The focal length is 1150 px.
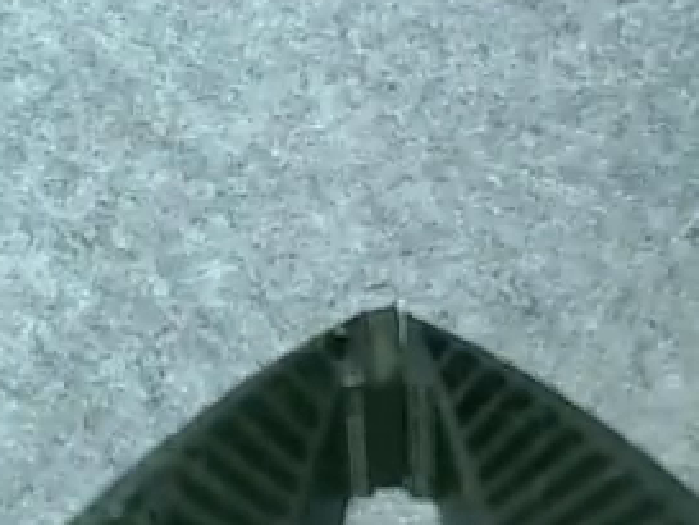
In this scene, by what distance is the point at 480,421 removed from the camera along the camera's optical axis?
114 millimetres

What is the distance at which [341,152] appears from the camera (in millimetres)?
226

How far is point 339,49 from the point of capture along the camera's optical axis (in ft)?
0.73

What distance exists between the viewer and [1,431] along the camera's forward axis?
25.7cm

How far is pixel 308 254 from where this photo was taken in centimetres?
23.3

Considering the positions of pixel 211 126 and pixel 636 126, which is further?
pixel 211 126

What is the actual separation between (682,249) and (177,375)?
105 mm

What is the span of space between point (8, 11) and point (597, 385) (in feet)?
0.45

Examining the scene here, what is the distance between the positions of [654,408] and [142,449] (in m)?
0.11

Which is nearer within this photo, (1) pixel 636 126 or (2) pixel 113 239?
(1) pixel 636 126

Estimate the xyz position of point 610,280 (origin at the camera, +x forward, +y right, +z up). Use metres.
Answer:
(0.219, 0.050, -0.004)

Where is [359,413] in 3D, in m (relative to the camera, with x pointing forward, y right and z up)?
(0.123, 0.001, -0.016)

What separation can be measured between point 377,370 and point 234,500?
0.03 metres

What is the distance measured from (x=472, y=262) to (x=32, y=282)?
92mm

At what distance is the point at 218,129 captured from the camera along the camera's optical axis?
0.758 ft

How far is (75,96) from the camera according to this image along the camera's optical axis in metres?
0.24

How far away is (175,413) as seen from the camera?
248 millimetres

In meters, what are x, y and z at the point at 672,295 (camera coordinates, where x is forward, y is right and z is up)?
(0.217, 0.061, -0.007)

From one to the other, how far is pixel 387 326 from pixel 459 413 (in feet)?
0.07

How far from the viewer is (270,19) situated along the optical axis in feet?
0.73
